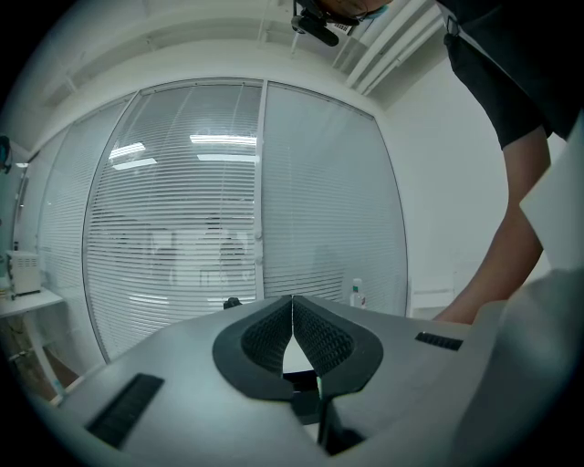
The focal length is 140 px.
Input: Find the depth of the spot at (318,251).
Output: 66.4 cm
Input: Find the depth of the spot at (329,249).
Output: 68.5 cm
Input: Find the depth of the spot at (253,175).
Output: 62.3 cm
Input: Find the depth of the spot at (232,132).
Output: 62.2 cm
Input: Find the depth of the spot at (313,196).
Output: 69.3 cm
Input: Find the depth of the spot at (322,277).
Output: 65.0 cm
